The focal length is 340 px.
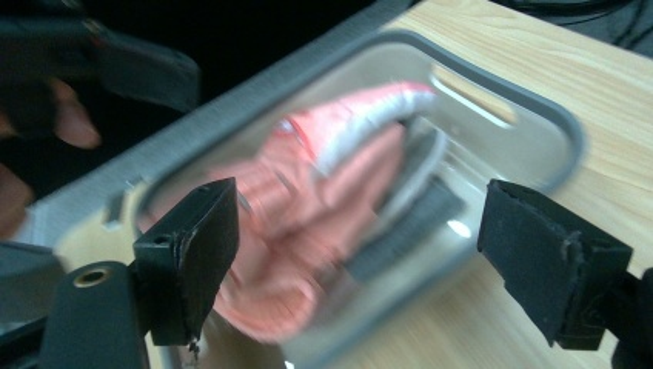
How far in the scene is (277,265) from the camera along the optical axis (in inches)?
7.33

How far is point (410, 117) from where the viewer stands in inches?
9.01

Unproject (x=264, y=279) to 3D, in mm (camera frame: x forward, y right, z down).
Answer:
(179, -33, 51)

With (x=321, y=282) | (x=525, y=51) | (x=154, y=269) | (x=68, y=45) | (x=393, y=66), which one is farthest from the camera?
(x=525, y=51)

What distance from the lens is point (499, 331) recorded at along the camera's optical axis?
218 mm

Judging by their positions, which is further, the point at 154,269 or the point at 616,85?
the point at 616,85

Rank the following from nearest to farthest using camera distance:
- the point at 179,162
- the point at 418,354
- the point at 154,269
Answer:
the point at 154,269 < the point at 418,354 < the point at 179,162

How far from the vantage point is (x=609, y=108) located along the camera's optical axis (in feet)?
0.929

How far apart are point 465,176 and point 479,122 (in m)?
0.047

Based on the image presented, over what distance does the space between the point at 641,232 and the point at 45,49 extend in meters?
0.341

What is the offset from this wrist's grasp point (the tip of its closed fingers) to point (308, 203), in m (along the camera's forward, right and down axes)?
(0.071, -0.018, 0.004)

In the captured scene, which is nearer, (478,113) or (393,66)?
(478,113)

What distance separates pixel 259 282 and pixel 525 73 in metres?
0.323

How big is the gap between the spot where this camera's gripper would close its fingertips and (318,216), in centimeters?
8.2

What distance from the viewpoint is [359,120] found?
0.203m

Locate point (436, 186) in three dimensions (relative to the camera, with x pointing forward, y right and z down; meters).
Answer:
(0.277, 0.092, 0.002)

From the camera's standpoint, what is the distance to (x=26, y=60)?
11.6cm

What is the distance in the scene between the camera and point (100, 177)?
4.367 ft

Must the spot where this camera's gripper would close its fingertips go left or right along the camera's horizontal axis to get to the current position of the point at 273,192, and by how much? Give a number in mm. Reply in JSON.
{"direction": "left", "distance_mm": 35}

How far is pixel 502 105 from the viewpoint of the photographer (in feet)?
0.746

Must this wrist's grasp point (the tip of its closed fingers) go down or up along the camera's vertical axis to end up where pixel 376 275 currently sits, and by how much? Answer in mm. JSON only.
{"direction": "down", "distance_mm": 64}

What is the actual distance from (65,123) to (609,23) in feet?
5.039

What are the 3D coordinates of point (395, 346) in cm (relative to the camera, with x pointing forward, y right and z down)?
(23.0, 4.8, 11.3)

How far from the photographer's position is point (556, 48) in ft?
1.105

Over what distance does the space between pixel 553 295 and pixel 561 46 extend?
0.367m

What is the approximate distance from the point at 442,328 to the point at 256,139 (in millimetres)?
207

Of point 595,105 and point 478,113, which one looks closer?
point 478,113
